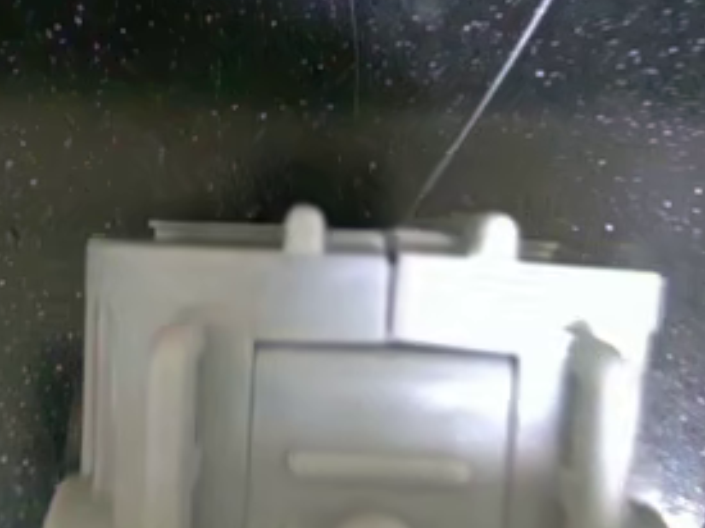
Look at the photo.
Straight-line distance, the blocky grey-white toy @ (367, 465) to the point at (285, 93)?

63 mm

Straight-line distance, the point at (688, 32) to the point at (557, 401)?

72 mm

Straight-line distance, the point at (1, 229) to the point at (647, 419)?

99 mm

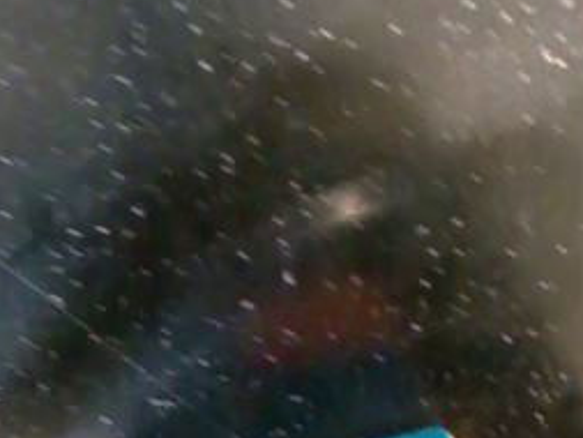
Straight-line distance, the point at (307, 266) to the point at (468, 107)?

25 mm

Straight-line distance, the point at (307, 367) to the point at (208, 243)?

20 mm

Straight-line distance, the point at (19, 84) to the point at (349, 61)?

35 mm

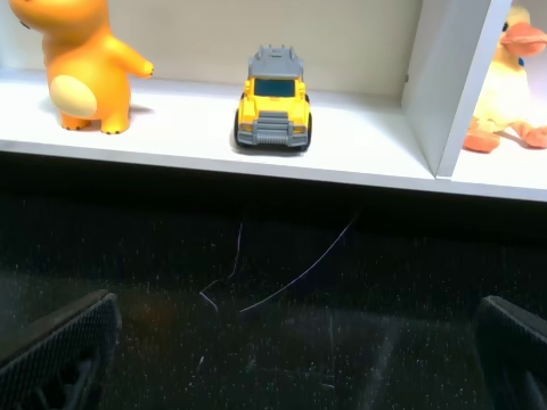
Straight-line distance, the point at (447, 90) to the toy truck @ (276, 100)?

133 mm

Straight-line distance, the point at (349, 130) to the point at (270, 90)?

106 mm

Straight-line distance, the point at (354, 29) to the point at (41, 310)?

407 mm

